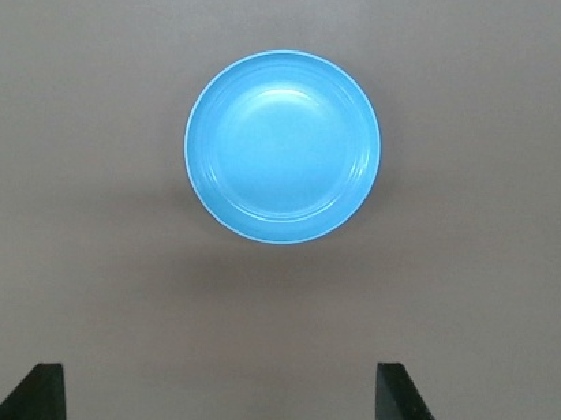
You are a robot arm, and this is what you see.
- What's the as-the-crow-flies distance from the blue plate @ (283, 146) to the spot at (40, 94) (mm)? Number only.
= 259
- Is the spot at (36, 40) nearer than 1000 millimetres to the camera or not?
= Yes
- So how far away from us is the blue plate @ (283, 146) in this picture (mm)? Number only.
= 547
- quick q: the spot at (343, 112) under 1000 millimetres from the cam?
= Yes
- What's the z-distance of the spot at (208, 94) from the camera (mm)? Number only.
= 517
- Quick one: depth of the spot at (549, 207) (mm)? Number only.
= 579
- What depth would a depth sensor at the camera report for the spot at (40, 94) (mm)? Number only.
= 532
